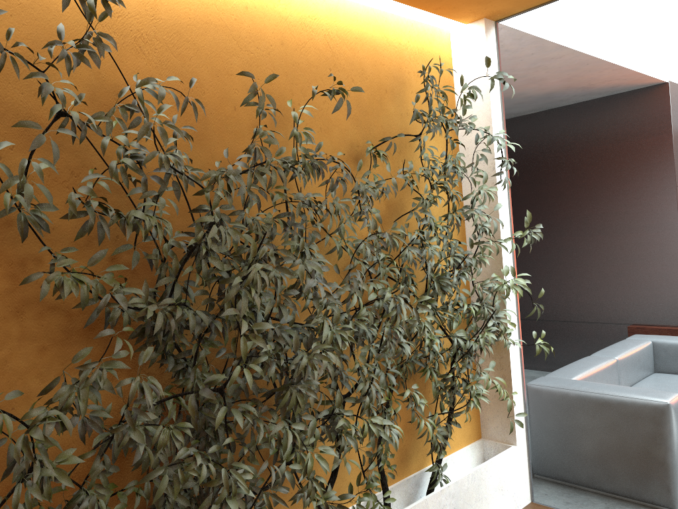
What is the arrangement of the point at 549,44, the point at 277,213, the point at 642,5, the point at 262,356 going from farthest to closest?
the point at 642,5 → the point at 549,44 → the point at 277,213 → the point at 262,356

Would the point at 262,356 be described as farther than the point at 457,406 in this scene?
No

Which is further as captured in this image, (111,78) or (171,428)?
(111,78)

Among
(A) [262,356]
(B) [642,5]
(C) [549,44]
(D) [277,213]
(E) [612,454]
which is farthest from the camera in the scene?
(B) [642,5]

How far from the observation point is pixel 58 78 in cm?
208

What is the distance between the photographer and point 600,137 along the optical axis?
20.4ft

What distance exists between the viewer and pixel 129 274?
7.32ft

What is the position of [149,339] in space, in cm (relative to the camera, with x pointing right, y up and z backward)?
(-67, -30, -208)

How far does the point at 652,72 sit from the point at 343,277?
13.7 ft

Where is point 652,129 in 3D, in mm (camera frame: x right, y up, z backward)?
(3114, 1240, -5832)

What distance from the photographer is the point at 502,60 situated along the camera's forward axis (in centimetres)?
448

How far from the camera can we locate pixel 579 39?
440 centimetres

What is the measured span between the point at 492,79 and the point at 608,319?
4016mm

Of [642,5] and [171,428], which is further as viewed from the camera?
[642,5]

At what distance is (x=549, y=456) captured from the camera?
3930 millimetres

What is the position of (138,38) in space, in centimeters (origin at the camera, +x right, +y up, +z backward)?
(-78, 84, -229)

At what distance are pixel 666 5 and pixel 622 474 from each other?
181 inches

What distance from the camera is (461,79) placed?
3289 millimetres

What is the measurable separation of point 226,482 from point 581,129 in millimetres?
5767

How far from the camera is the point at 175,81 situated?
2391 mm

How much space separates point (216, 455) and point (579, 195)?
5.38m

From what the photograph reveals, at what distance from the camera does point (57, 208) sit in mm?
1970

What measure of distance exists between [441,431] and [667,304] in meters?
3.89
